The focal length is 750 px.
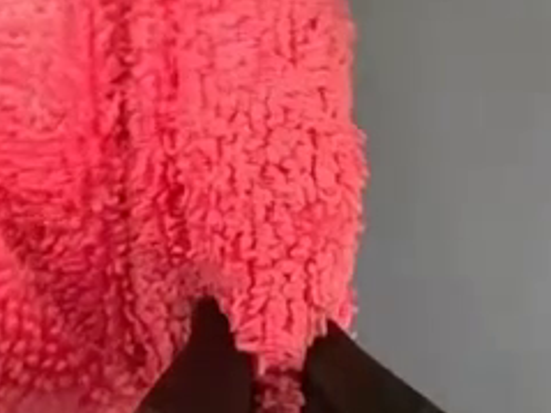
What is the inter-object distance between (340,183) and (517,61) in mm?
128

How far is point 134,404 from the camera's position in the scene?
0.103 m

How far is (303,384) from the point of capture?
86 millimetres

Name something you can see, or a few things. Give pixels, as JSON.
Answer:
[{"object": "towel", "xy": [51, 98]}]

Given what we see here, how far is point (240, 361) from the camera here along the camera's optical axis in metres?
0.087

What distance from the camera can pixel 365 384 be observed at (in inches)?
3.21

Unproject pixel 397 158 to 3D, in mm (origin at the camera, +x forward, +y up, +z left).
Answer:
(171, 11, -27)

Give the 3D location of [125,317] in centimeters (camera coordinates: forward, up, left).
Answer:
(10.2, -1.5, 2.1)

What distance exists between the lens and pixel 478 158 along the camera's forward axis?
190 mm

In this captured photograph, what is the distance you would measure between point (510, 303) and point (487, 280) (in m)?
0.010

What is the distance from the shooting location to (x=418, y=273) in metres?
0.170

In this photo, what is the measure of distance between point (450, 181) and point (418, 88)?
0.076 ft

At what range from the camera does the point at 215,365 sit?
0.279 feet

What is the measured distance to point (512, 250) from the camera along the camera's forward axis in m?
0.193
